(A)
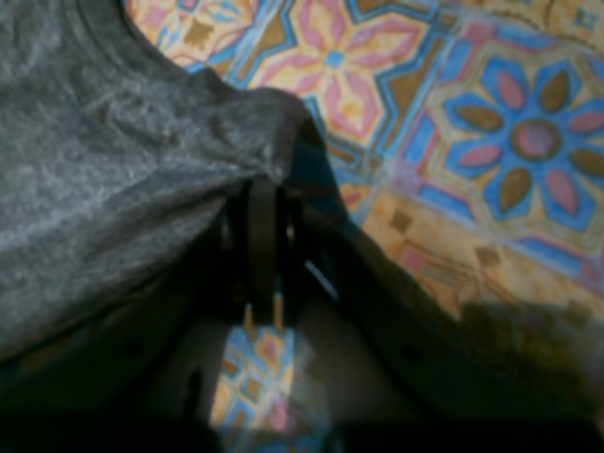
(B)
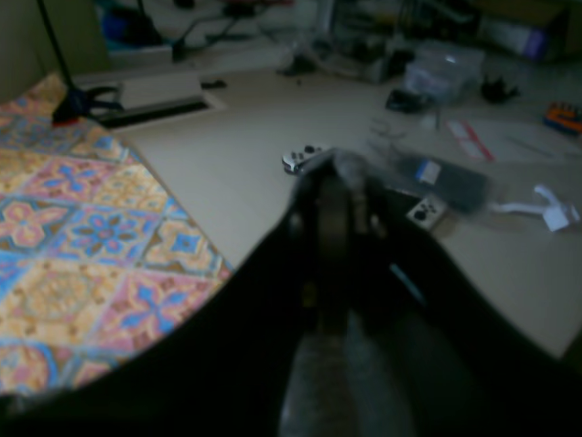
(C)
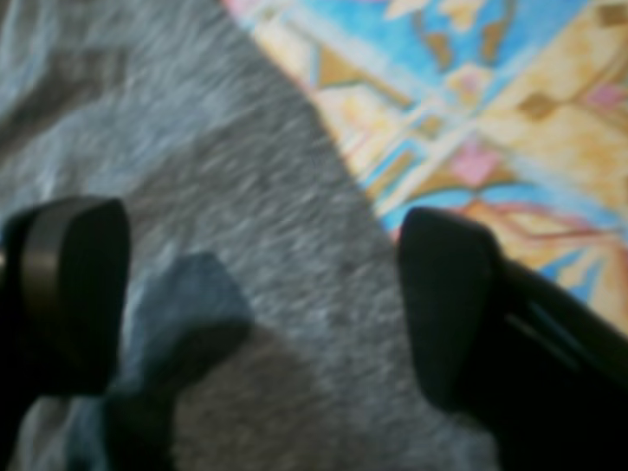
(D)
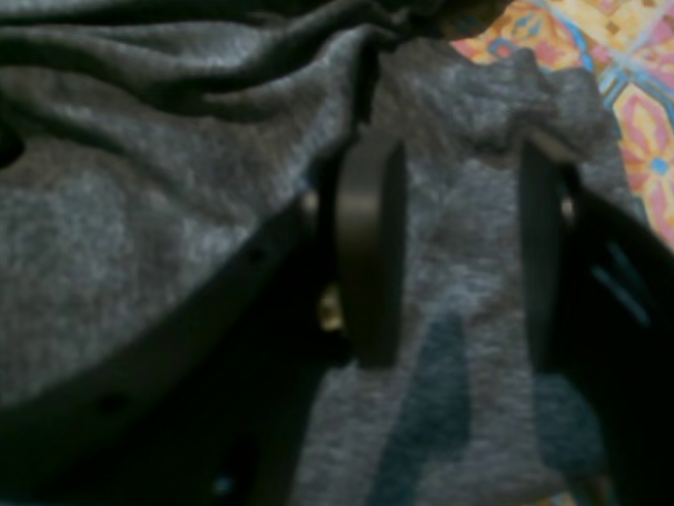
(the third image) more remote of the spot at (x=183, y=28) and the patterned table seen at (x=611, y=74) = The spot at (x=183, y=28).
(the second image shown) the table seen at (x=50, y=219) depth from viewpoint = 18.3 inches.
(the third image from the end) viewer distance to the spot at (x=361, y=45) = 39.2 inches.
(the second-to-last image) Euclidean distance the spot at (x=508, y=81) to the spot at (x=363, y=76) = 1.6 inches.
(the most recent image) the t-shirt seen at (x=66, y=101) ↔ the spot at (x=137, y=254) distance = 2.3 inches.
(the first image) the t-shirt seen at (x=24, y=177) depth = 5.8 inches.
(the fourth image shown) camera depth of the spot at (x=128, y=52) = 7.8 inches.
